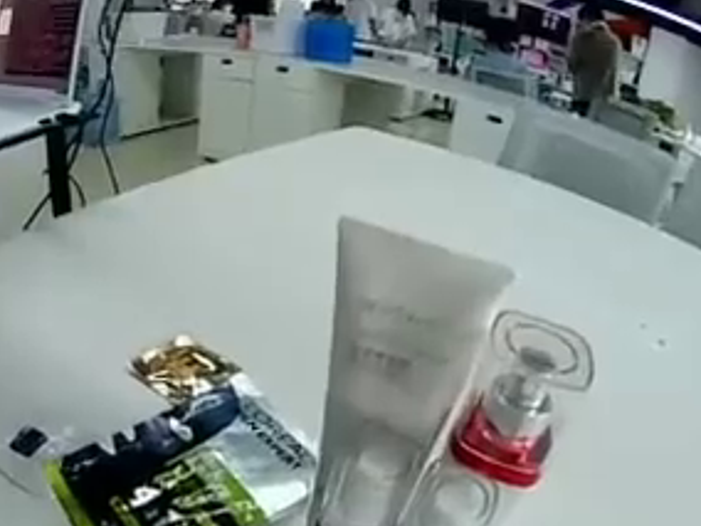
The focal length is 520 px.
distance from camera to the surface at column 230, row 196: 0.70 metres
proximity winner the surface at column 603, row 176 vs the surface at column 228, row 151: The surface at column 603, row 176
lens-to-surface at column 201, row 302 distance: 0.46 metres
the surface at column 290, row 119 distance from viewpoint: 2.80 metres
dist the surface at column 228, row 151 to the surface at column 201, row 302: 2.77 metres
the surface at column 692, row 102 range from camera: 4.36 metres
